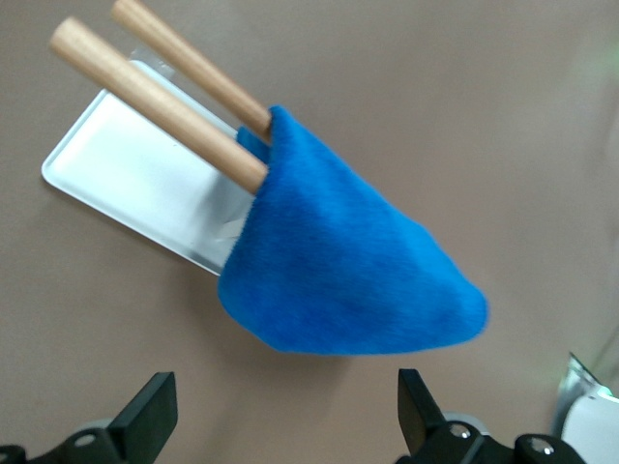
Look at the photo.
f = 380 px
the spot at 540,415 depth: 50.3 centimeters
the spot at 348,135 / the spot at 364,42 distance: 10.6 centimeters
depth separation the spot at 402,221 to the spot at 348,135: 15.0 centimeters
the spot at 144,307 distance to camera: 26.4 centimeters
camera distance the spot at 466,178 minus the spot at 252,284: 24.6 centimeters
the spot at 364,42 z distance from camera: 38.5 centimeters
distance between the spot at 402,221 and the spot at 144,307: 18.7 centimeters
